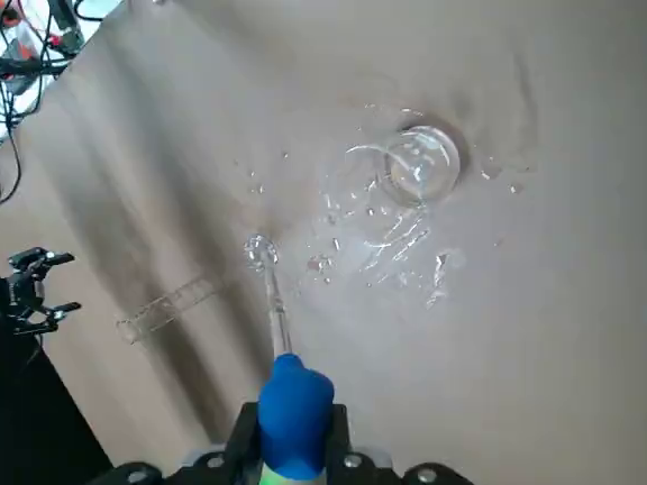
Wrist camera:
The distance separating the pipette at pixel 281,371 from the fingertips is 2.1 centimetres.
